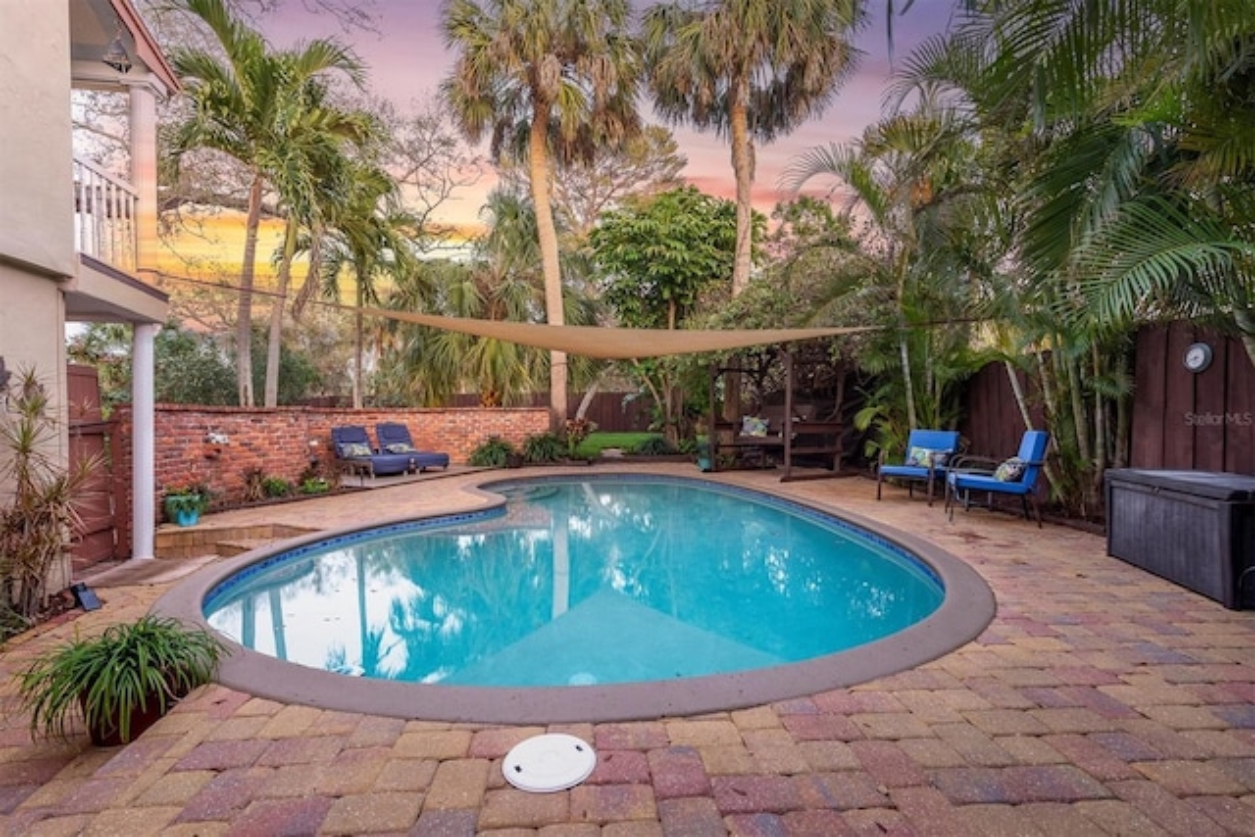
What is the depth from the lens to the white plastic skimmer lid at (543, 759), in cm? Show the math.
Opposite edges: (501, 763), (596, 763)
Actual size parallel to the image plane ≈ 29.4 cm
Size in pixels = 596 − 501 = 95 px
Focal length ≈ 660 px
Depth = focal length × actual size / size in pixels = 660 × 29.4 / 95 = 204.3 cm
